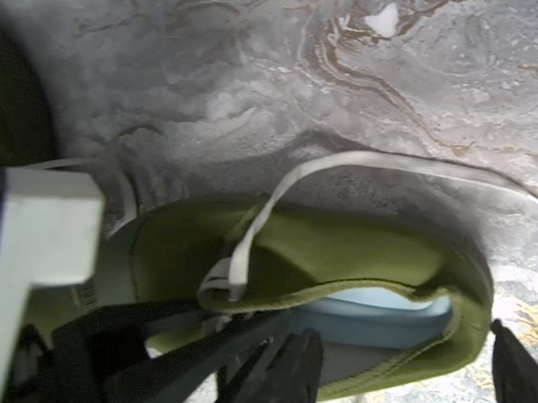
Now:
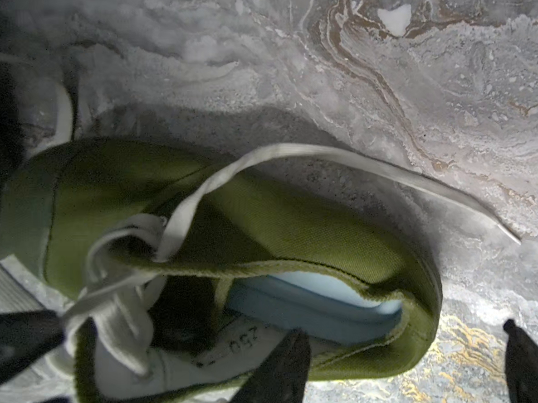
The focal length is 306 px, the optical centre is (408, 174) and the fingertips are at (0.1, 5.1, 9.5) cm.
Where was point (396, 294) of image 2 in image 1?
[441, 291]
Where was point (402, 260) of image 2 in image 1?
[440, 256]
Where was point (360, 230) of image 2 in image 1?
[393, 237]
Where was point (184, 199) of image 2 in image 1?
[238, 246]
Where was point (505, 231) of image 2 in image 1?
out of view
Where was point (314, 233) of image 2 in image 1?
[350, 251]
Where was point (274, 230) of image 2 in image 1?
[315, 257]
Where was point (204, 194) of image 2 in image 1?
[254, 236]
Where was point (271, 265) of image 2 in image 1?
[320, 289]
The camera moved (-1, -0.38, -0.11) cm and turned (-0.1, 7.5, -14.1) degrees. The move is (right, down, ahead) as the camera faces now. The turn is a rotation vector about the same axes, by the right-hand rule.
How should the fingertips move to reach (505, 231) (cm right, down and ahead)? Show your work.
In image 1: out of view, so can't triangulate
Depth by eye ≈ 20.0 cm
Right of the camera ≈ 6.4 cm
Down from the camera ≈ 3.5 cm
From the fingertips = (right, down, depth) − fingertips = (6.4, 3.5, 20.0) − (0.1, 5.1, 9.5) = (6.3, -1.6, 10.5) cm
Is that point where the fingertips would close? no
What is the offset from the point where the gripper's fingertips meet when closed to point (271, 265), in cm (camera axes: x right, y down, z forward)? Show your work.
In image 1: (320, 289)
Lens distortion: small
Without the rotation = (320, 289) rotated by (0.1, -7.5, 14.1) degrees = (248, 263)
Parallax in x = 248 − 271 = -23 px
Pixels from centre = 248 − 408 = -160 px
Depth = (focal length × move right − pixels from centre × move ahead) / parallax = (306 × (-1) − (-160) × (-0.11)) / (-23) = (-306 − 17.6) / (-23) = -323.6 / (-23) = 14.1 cm
Right of the camera ≈ -6.3 cm
Down from the camera ≈ 3.9 cm
From the fingertips = (right, down, depth) − fingertips = (-6.3, 3.9, 14.1) − (0.1, 5.1, 9.5) = (-6.4, -1.2, 4.6) cm
Is that point where the fingertips would close? no
